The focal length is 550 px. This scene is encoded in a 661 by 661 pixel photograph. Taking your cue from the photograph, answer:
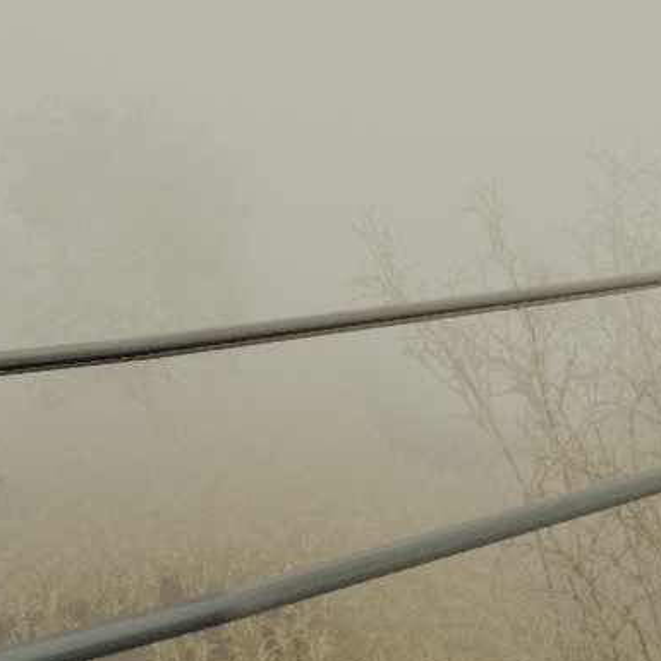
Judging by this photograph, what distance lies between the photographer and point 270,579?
1.08m

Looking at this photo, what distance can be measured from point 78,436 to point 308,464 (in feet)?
46.0

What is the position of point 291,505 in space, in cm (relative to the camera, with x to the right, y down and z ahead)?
(-163, 678, 2123)

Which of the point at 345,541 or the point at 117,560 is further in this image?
the point at 345,541

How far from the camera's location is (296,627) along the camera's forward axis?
13.9 meters

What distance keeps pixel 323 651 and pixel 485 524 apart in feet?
46.8

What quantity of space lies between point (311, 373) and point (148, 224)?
1516 centimetres

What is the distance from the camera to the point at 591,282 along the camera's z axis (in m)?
3.20

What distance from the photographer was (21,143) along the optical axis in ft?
87.1

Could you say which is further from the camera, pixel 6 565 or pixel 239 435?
pixel 239 435

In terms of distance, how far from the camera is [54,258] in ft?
112

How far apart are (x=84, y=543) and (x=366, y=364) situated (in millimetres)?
24916

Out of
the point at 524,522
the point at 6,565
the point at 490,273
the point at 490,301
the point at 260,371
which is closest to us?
the point at 524,522

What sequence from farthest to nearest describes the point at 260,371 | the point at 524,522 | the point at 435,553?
the point at 260,371, the point at 524,522, the point at 435,553

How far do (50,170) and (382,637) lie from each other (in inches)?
966

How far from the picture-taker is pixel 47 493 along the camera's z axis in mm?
22790

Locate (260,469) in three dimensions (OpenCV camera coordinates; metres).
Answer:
(-3.25, 6.23, 24.34)

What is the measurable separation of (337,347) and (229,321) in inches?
610
